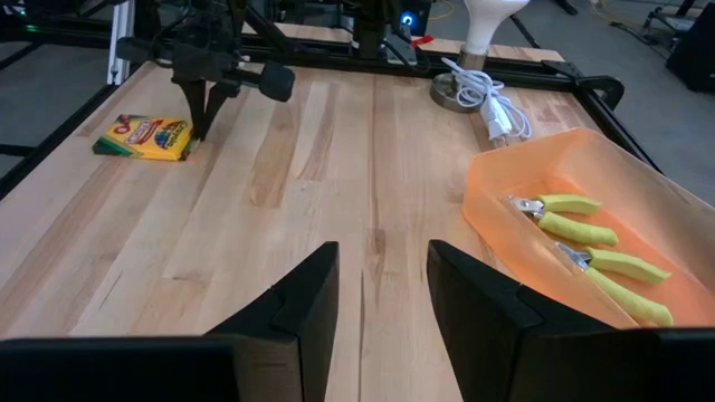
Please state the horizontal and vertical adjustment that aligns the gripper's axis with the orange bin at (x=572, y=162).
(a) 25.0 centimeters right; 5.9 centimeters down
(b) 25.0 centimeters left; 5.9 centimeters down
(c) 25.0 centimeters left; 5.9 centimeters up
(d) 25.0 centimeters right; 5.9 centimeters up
a
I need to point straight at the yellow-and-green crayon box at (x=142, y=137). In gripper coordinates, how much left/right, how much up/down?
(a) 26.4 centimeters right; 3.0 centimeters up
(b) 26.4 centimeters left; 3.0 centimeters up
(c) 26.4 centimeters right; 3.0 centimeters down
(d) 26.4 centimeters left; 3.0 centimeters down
d
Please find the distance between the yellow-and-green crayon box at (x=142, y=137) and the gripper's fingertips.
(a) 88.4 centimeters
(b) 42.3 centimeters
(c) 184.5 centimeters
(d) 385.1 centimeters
b
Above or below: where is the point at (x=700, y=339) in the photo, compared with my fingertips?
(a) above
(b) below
b
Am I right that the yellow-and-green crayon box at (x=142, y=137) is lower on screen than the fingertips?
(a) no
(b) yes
a
